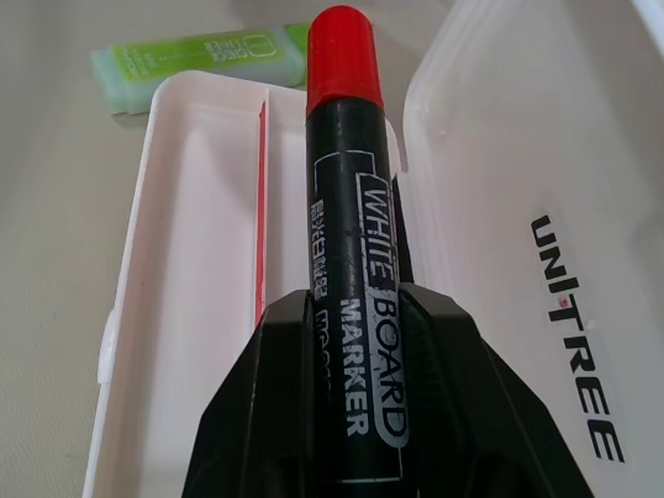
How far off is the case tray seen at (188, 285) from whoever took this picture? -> Approximately 14.7 cm
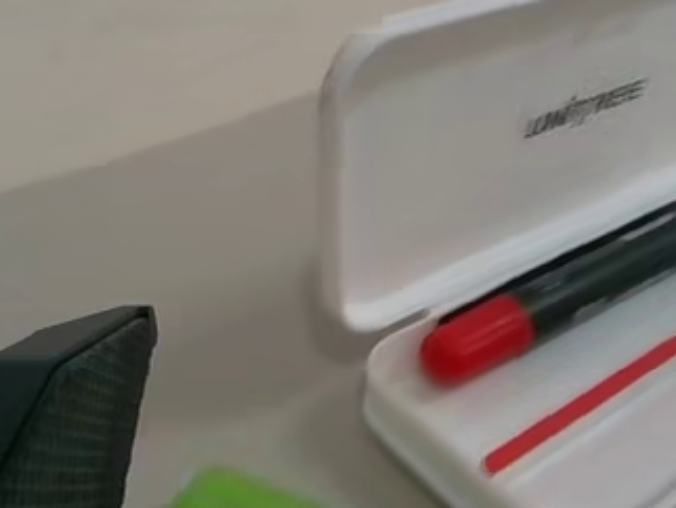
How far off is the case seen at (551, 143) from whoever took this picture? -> Approximately 23.2 cm
